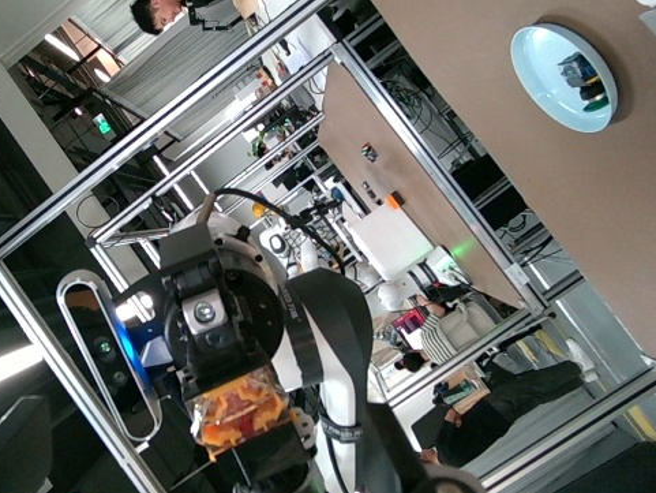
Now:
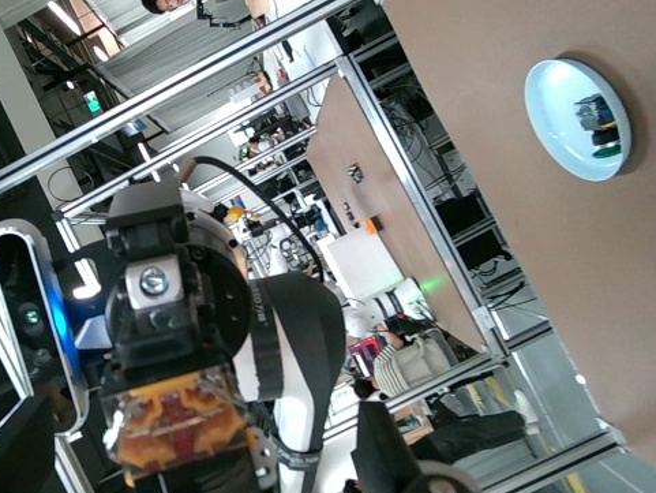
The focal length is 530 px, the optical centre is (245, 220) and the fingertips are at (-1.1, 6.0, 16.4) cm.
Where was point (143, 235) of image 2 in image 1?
[190, 277]
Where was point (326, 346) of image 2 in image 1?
[355, 331]
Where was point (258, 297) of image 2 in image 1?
[288, 296]
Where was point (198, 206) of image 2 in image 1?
[224, 231]
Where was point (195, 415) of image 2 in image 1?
[250, 404]
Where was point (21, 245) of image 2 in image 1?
[87, 291]
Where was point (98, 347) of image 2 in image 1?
[161, 363]
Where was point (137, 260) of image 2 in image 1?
[188, 297]
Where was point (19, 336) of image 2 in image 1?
[98, 365]
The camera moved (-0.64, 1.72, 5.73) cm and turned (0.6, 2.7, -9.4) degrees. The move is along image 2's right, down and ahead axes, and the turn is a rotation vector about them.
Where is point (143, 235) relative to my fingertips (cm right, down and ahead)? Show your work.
Same point in image 1: (190, 277)
Lens distortion: small
With the camera's turn undone = (190, 277) rotated by (-0.6, -2.7, 9.4) degrees = (156, 271)
Parallax in y = 271 - 235 = 36 px
Pixels from centre = 271 - 220 = 51 px
Depth = (focal length * move down - pixels from centre * move ahead) / parallax = (530 * 1.72 - 51 * 5.73) / 36 = (911.6 - 292.23) / 36 = 619.37 / 36 = 17.2 cm
Right of the camera = (x - centre x) * depth / focal length = (143 - 245) * 17.2 / 530 = -3.3 cm
Down from the camera = (y - centre y) * depth / focal length = (235 - 220) * 17.2 / 530 = 0.5 cm
From the fingertips = (right, down, depth) - fingertips = (-3.3, 0.5, 17.2) - (-1.1, 6.0, 16.4) = (-2.2, -5.5, 0.8) cm
Between the fingers? no
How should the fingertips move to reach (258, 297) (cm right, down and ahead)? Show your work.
Same point in image 1: (288, 296)
Lens distortion: small
With the camera's turn undone = (288, 296) rotated by (-0.6, -2.7, 9.4) degrees = (250, 305)
Parallax in x = 250 - 258 = -8 px, too small to triangulate
Estimated depth ~ 41.9 cm
Right of the camera = (x - centre x) * depth / focal length = (258 - 245) * 41.9 / 530 = 1.0 cm
Down from the camera = (y - centre y) * depth / focal length = (297 - 220) * 41.9 / 530 = 6.1 cm
From the fingertips = (right, down, depth) - fingertips = (1.0, 6.1, 41.9) - (-1.1, 6.0, 16.4) = (2.1, 0.1, 25.5) cm
Between the fingers? no
